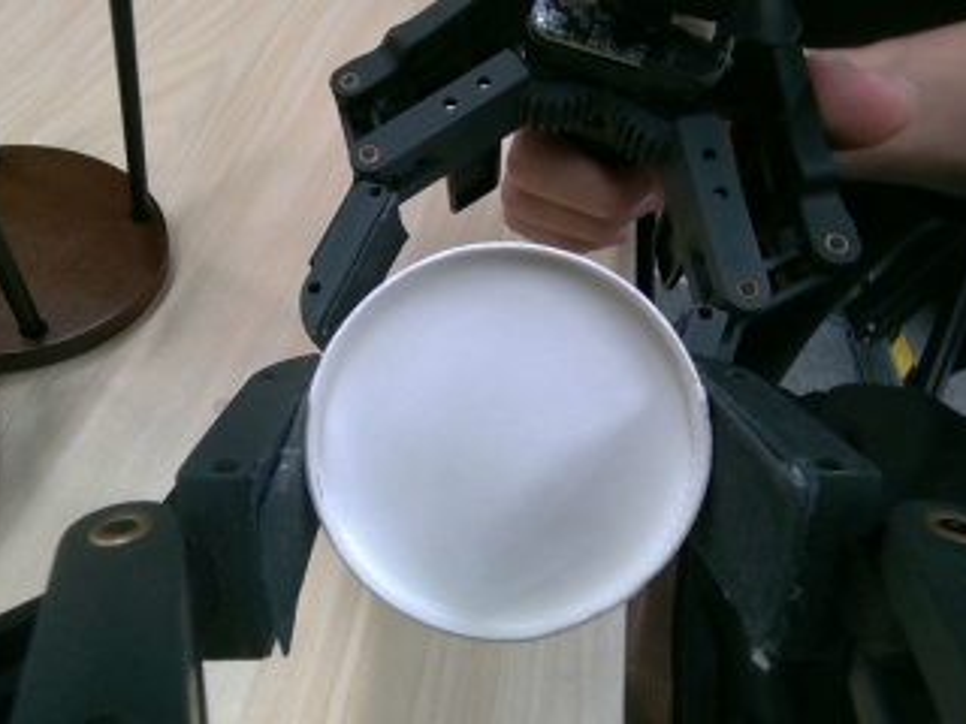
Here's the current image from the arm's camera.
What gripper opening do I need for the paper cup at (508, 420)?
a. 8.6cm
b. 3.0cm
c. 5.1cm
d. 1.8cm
c.
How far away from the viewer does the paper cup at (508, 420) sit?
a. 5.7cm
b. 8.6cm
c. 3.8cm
b.
